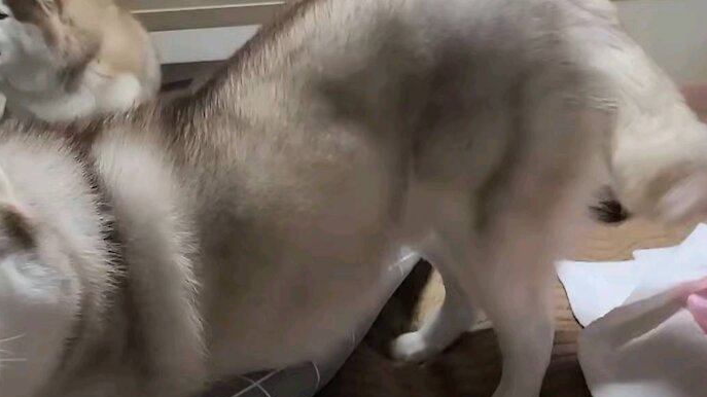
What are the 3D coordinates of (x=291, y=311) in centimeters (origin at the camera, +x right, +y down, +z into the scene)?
(-9, 16, 150)

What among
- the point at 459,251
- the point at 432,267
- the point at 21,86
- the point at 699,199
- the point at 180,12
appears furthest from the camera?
the point at 180,12

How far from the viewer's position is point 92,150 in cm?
144

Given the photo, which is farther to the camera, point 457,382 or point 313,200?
point 457,382

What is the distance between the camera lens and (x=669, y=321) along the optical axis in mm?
1665

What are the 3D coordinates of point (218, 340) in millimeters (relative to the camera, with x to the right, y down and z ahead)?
(-189, 200, 1488)

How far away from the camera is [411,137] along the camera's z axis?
1.48 meters

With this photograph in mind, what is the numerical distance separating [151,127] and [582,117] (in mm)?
590

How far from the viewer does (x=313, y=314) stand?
1.52m

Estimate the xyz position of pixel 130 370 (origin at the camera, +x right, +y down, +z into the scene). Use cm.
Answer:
(-29, 23, 139)

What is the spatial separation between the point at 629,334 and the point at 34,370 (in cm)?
89

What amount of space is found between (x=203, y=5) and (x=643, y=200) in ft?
10.2

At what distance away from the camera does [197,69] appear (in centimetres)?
386

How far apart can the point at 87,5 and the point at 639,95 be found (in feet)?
7.16

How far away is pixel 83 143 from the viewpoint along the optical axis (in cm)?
145

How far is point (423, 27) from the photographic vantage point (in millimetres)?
1433

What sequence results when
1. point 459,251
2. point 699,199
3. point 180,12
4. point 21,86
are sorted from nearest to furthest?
1. point 699,199
2. point 459,251
3. point 21,86
4. point 180,12

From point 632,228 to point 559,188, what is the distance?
90 cm

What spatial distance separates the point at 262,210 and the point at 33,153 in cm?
32

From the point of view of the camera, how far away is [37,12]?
122 inches

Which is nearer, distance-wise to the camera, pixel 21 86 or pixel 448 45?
pixel 448 45

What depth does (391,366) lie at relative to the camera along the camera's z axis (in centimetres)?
178

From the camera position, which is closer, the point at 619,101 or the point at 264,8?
the point at 619,101
